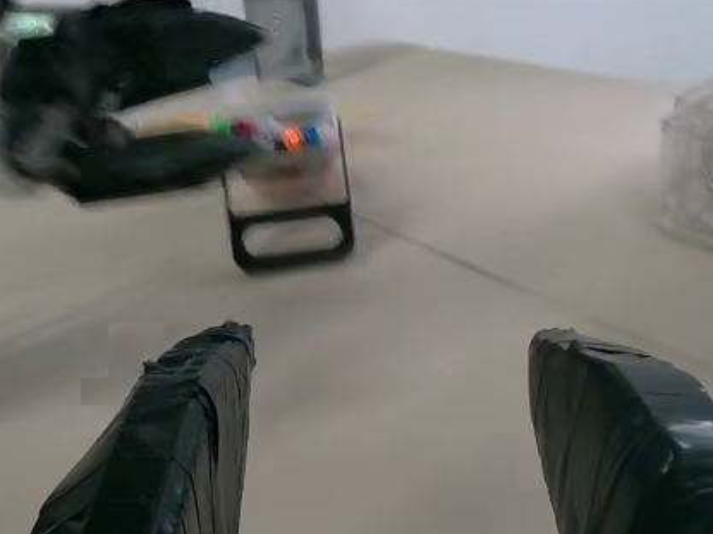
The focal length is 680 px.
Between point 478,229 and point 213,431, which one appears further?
point 478,229

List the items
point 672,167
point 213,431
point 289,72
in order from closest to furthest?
point 213,431 → point 672,167 → point 289,72

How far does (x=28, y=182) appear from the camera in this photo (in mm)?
298

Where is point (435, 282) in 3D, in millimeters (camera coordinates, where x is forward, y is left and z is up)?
(383, -44, -9)

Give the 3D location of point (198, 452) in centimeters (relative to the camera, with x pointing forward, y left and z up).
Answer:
(6.4, 1.5, -1.8)

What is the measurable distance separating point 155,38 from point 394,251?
7.40 inches

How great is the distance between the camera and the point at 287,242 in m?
0.43

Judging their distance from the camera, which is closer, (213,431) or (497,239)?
(213,431)

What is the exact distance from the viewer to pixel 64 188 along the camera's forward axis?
301 mm

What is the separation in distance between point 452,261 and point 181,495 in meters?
0.35

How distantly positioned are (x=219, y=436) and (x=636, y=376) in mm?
46

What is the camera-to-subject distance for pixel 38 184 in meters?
0.30

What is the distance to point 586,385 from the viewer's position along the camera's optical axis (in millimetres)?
80

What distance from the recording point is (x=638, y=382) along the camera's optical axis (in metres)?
0.07

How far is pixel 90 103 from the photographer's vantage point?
290 mm

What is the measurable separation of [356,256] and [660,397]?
0.35m

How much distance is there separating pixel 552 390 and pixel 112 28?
26.4 centimetres

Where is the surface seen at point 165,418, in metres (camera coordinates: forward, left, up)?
(0.067, 0.019, -0.015)

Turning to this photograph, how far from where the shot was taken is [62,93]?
0.925ft

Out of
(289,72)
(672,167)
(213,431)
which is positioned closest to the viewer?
(213,431)

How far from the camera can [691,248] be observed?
0.39 meters

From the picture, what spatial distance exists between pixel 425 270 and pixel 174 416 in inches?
13.05
